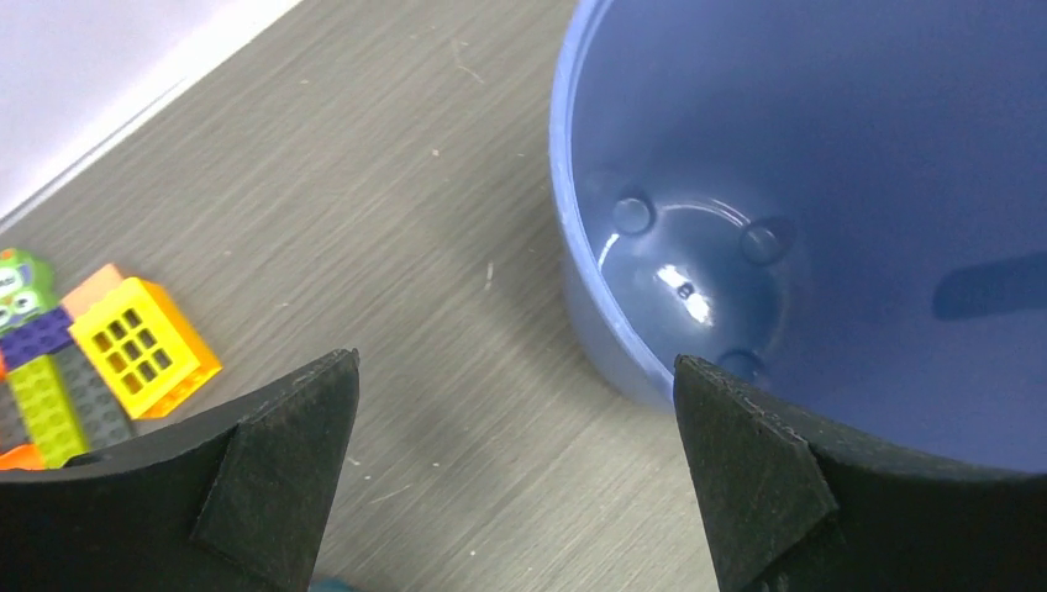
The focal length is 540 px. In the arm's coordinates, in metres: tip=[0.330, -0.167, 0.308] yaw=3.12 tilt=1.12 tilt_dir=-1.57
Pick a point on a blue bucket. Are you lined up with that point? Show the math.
Blue bucket: at (717, 253)
Where the gripper would land if lowered vertically: (532, 407)
Gap right in the image ≈ 0.156 m
Gap up in the image ≈ 0.127 m
Image right, in the arm's axes = (cos(yaw), sin(yaw)) = (cos(3.12), sin(3.12)) = (-1.000, 0.022)
Image up, in the arm's axes = (-sin(yaw), cos(yaw)) = (-0.022, -1.000)
Move = gap right * image right + gap up * image up = 0.156 * (-1.000, 0.022) + 0.127 * (-0.022, -1.000) = (-0.159, -0.124) m
Target = tip + move = (0.330, -0.167) + (-0.159, -0.124) = (0.171, -0.291) m
Distance to move = sqrt((-0.159)^2 + (-0.124)^2) = 0.202 m
Lined up (within 0.02 m)? 0.202 >= 0.02, so no
